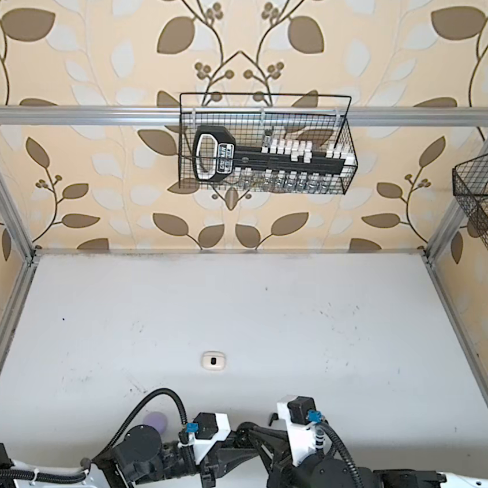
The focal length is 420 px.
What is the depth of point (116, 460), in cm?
60.4
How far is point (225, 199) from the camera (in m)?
1.132
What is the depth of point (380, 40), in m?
0.830
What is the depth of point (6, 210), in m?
1.136
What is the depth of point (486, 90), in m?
0.901
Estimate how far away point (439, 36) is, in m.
0.825
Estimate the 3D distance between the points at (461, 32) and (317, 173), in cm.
37.4
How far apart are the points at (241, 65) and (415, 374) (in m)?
0.777
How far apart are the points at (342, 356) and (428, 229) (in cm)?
48.2
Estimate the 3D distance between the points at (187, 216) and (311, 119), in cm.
40.5
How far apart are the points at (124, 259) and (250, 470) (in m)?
0.716
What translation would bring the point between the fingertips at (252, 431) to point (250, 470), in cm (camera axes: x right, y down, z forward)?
-0.3, 6.8, 1.1
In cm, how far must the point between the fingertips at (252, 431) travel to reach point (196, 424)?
11.8
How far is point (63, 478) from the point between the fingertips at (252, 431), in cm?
29.5
